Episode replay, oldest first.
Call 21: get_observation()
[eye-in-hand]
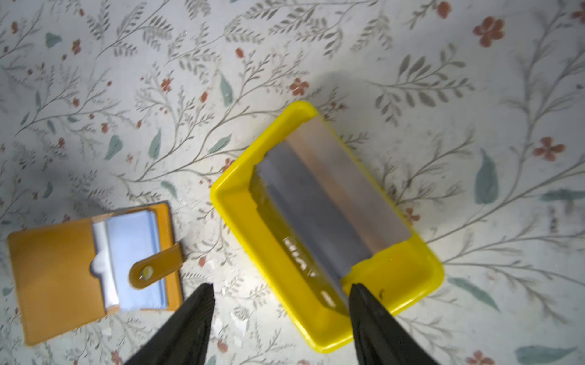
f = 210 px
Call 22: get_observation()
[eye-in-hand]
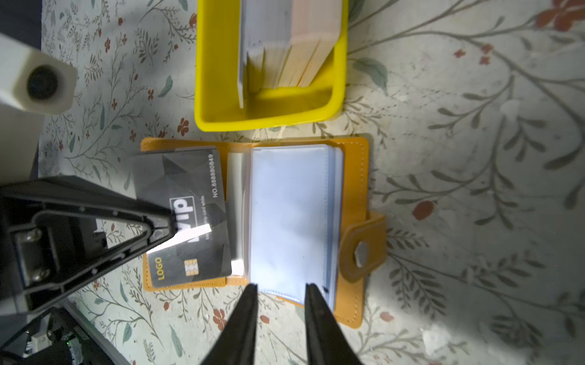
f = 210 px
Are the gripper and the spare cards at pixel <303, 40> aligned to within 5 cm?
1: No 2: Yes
1
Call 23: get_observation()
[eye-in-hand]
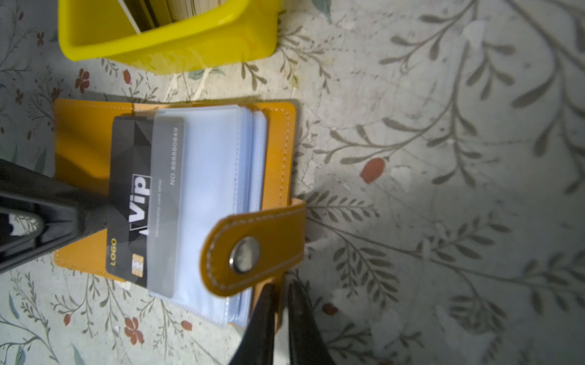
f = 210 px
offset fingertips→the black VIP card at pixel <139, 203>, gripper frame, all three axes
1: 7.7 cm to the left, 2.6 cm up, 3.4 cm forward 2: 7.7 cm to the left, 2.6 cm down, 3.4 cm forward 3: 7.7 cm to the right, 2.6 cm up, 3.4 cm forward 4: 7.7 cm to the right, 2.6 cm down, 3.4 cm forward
1
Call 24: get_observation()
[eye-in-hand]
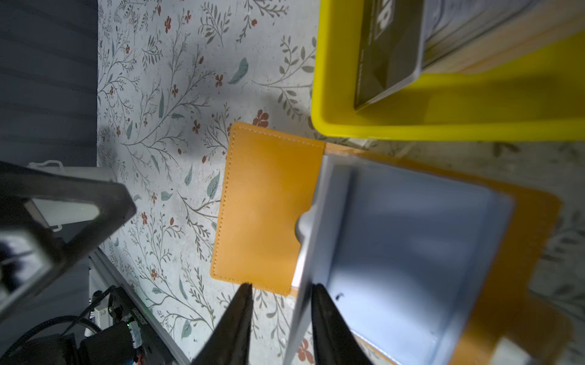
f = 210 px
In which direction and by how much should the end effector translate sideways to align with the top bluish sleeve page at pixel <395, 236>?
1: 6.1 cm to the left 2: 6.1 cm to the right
2
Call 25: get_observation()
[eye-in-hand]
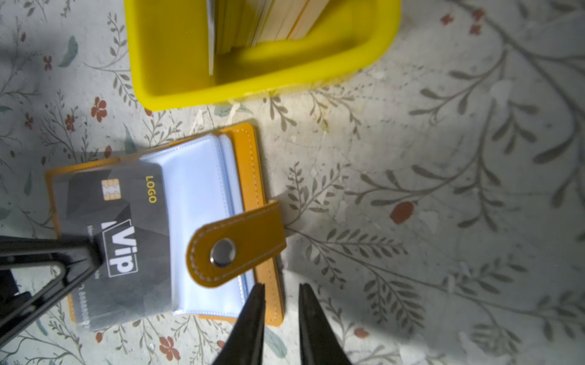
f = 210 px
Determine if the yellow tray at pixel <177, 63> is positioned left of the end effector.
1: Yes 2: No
1
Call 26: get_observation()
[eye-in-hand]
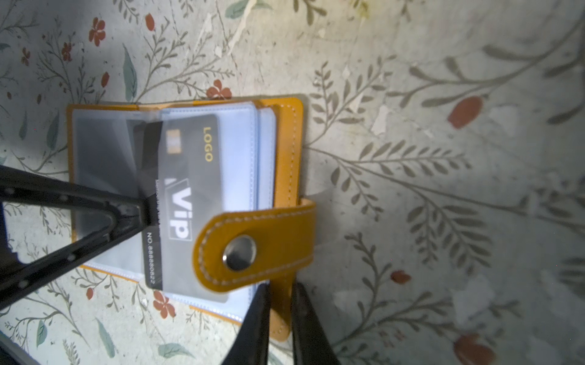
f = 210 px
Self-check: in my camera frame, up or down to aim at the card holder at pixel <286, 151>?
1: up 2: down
1
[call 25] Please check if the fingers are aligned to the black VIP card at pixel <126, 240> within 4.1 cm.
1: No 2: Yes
1
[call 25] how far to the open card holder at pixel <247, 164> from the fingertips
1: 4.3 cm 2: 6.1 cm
2
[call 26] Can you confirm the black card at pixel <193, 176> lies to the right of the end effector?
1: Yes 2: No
2
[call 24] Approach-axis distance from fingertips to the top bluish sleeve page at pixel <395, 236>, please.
2.1 cm
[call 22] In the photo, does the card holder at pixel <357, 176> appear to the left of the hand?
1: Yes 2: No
2
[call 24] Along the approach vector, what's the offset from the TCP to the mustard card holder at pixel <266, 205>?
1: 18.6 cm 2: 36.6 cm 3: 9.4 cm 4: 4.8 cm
4
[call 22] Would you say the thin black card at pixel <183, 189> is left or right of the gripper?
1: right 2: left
2
